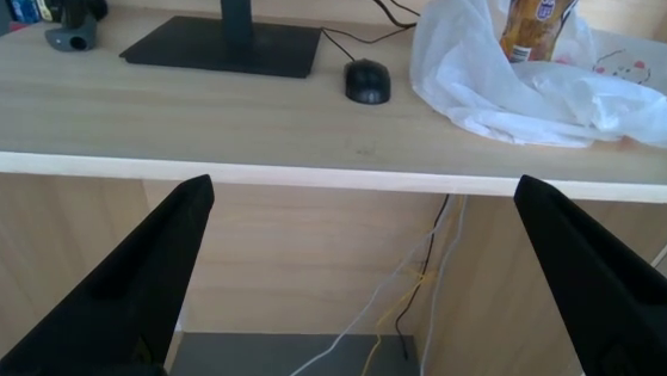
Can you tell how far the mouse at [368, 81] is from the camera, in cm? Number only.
41.4

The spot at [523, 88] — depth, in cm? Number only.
35.3

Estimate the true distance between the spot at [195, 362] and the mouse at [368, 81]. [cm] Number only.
99.2

